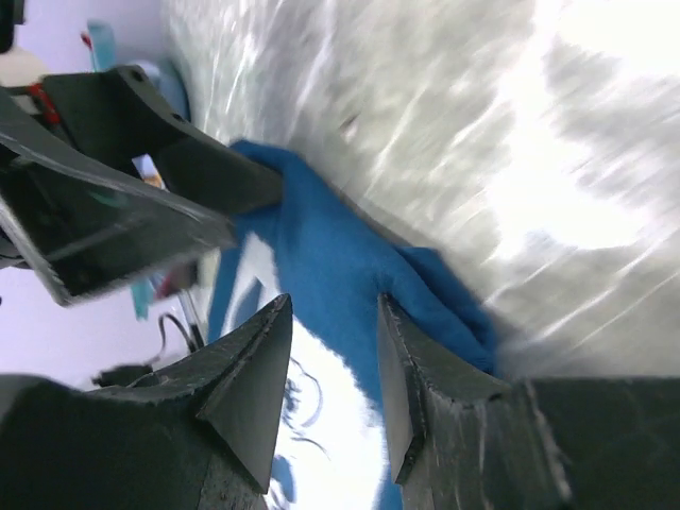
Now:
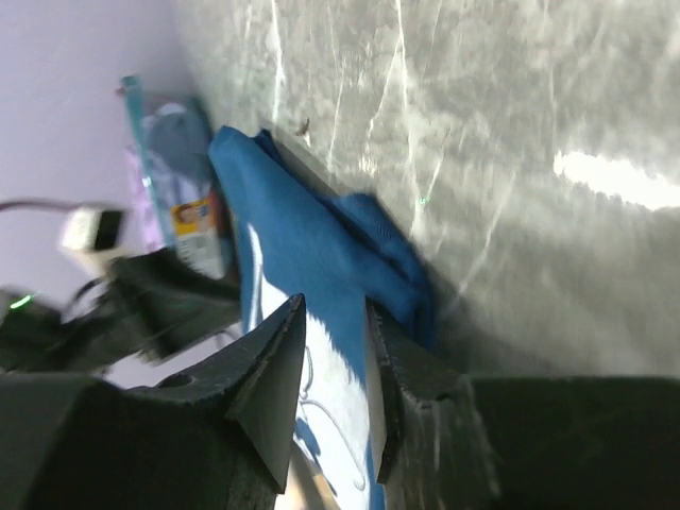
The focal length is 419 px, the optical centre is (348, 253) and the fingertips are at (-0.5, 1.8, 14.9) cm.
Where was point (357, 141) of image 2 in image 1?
[429, 151]
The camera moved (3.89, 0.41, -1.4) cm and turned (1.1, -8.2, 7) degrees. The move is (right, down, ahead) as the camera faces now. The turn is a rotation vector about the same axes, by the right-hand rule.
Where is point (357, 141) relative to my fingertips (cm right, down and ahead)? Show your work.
In image 1: (429, 151)
Lens distortion: small
With the camera's turn undone = (429, 151) rotated by (-1.1, 8.2, -7) degrees = (479, 143)
Disparity in x = 479 - 357 = 122 px
Pixels from centre = 479 - 348 = 131 px
Depth = (focal length × move right - pixels from centre × move ahead) / disparity = (419 × 3.89 - 131 × (-1.4)) / 122 = (1629.91 - (-183.4)) / 122 = 1813.31 / 122 = 14.9 cm
Right of the camera = (x - centre x) × depth / focal length = (357 - 348) × 14.9 / 419 = 0.3 cm
Down from the camera = (y - centre y) × depth / focal length = (141 - 253) × 14.9 / 419 = -4.0 cm
From the fingertips = (right, down, depth) - fingertips = (0.3, -4.0, 14.9) - (-0.5, 1.8, 14.9) = (0.8, -5.8, 0.0) cm
Would closing now pinch that exact spot? no
